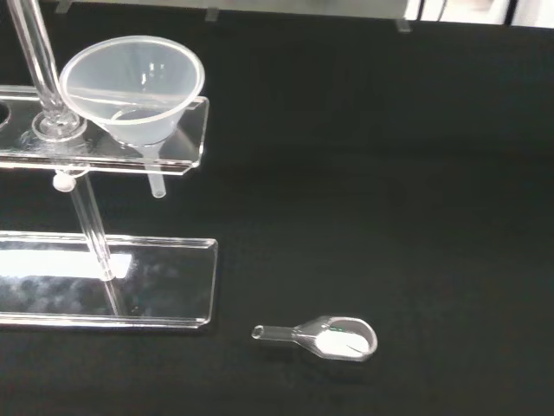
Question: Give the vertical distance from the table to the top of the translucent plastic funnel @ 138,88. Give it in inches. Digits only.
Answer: 8.8

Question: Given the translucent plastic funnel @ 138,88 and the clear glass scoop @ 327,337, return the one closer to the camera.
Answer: translucent plastic funnel

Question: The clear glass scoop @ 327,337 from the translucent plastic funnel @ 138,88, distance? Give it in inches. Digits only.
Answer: 10.1

